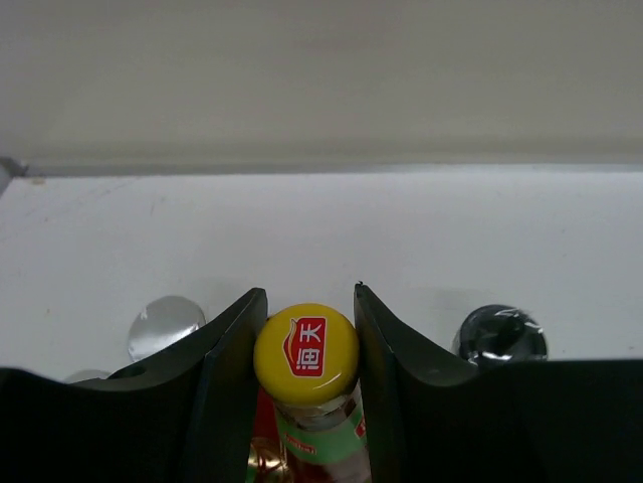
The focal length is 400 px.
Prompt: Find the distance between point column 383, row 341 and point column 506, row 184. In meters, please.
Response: 0.467 meters.

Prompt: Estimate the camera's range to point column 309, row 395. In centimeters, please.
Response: 10.4 centimeters.

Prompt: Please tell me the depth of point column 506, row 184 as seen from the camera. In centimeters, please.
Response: 49.2 centimeters.

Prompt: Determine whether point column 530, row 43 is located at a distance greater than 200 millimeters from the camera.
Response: Yes.

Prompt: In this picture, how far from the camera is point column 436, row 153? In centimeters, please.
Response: 54.0 centimeters.

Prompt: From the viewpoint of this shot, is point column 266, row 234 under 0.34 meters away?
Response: No.

